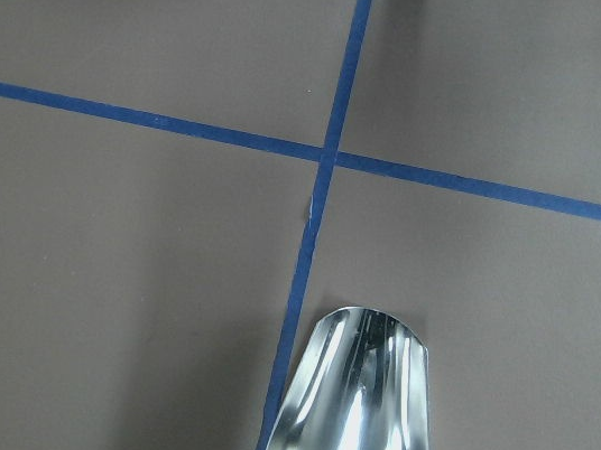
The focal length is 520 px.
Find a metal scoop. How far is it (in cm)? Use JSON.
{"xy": [350, 429], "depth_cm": 32.0}
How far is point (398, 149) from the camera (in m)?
0.346
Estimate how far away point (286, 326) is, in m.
0.351
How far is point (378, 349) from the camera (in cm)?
33.0
